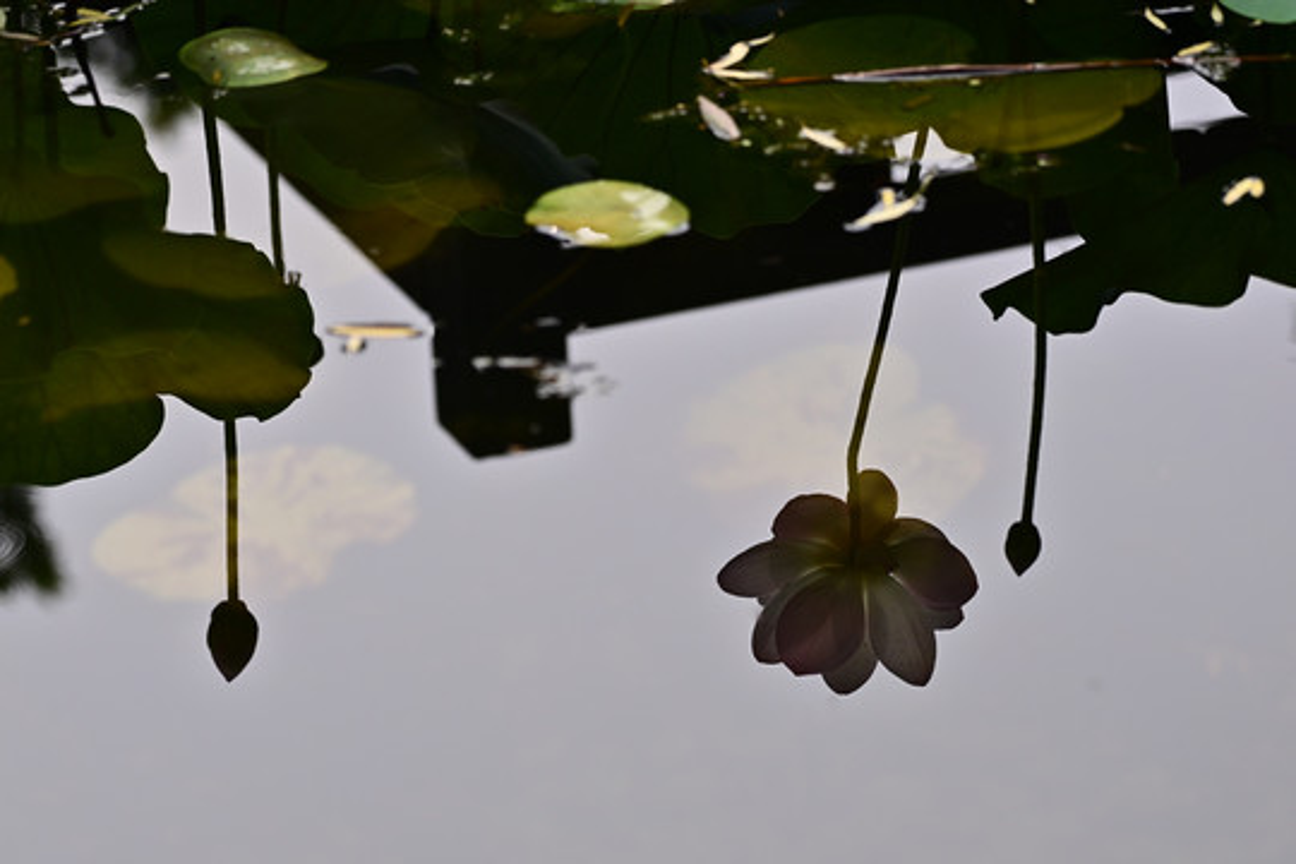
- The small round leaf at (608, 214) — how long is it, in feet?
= 0.4
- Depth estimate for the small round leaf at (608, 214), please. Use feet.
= 6.3
